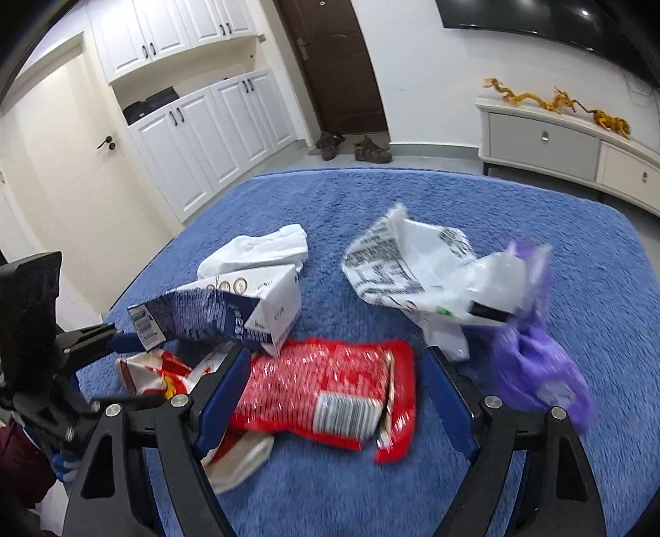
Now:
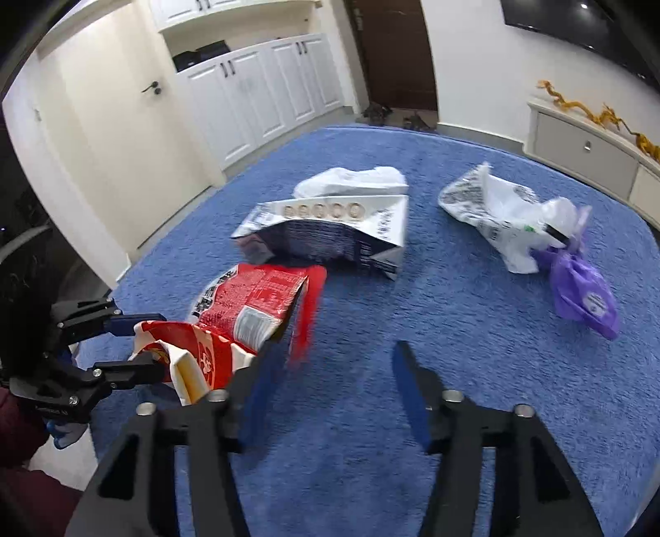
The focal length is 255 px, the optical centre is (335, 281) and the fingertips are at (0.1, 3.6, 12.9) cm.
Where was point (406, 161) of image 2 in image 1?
[322, 210]
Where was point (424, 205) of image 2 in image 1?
[330, 271]
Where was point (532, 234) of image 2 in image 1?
[450, 317]
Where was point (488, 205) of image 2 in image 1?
[407, 261]
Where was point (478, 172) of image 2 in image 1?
[388, 219]
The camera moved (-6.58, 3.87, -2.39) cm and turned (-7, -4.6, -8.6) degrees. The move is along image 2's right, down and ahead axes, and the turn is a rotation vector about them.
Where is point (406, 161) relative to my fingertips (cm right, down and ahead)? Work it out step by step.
Same point in image 1: (322, 210)
Lens distortion: too large to triangulate
Depth by eye: about 27.4 cm
Right of the camera: about 8.6 cm
Down from the camera: about -14.5 cm
From the fingertips = (right, down, depth) - fingertips = (8.6, -14.5, 27.4) - (0.1, 3.6, 12.9) = (8.5, -18.1, 14.5) cm
Between the fingers? no
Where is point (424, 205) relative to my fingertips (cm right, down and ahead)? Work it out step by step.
Same point in image 1: (330, 271)
Lens distortion: too large to triangulate
Depth by eye: about 21.4 cm
Right of the camera: about 8.1 cm
Down from the camera: about -6.9 cm
From the fingertips = (right, down, depth) - fingertips = (8.1, -6.9, 21.4) - (0.1, 3.6, 12.9) = (8.0, -10.5, 8.5) cm
Between the fingers? no
